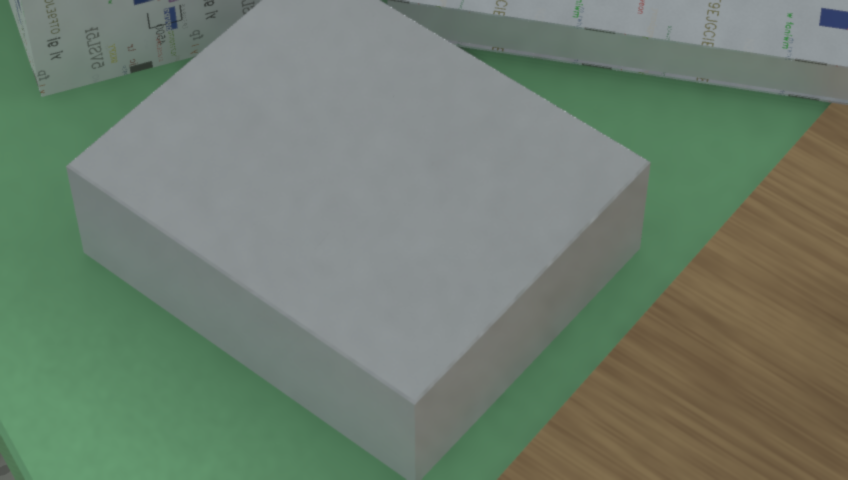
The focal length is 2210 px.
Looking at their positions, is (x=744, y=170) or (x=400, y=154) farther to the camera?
(x=744, y=170)

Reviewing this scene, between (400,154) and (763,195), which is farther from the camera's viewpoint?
(763,195)

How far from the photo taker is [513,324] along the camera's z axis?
0.706 meters

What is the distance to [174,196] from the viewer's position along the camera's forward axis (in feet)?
2.368

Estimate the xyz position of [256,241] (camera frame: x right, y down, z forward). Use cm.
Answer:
(-5.4, 0.0, 71.0)

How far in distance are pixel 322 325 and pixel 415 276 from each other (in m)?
0.035

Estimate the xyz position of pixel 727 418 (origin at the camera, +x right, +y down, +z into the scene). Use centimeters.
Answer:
(9.9, 5.8, 72.5)

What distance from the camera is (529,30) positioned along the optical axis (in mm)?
812

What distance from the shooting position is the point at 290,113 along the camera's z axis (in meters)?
0.743

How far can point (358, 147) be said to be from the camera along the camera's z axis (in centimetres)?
73.4

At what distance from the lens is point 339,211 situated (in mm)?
718

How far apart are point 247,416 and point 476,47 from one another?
179 mm

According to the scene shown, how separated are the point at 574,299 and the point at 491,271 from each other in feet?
0.160

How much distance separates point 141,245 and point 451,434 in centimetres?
12.0

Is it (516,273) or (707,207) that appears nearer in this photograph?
(516,273)

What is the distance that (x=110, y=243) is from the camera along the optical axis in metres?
0.748

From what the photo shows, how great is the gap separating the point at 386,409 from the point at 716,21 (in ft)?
0.696

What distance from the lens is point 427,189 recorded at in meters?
0.723

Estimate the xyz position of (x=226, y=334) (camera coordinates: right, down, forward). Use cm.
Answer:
(-6.5, 3.1, 73.3)

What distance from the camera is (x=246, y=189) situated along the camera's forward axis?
2.374 feet

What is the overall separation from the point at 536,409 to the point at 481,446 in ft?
0.076
